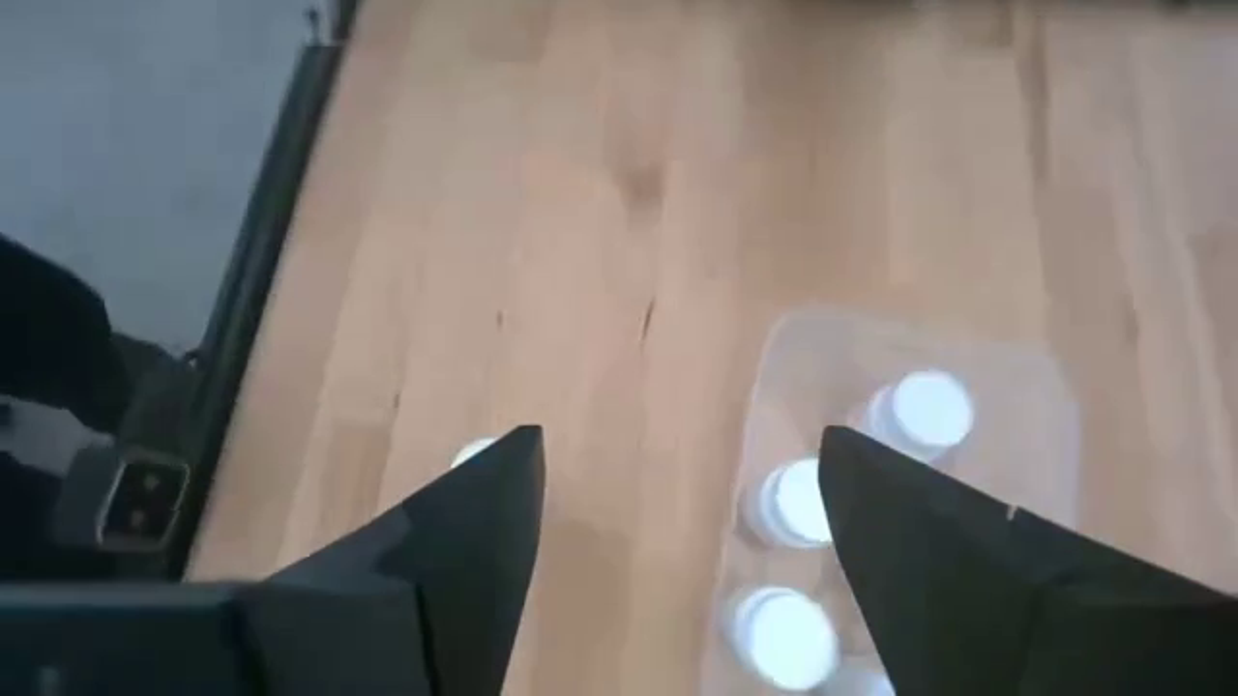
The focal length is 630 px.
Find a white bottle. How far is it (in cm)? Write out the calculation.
Position in the image: (776, 625)
Opposite edges: (739, 661), (827, 616)
Span in the image = sqrt((827 - 739)**2 + (661 - 616)**2) = 99 px
True span ~ 4.1 cm
Depth = focal length * true span / span in the image = 630 * 4.1 / 99 = 26.1 cm
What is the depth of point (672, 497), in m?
0.344
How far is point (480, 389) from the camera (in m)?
0.362
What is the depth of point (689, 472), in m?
0.348
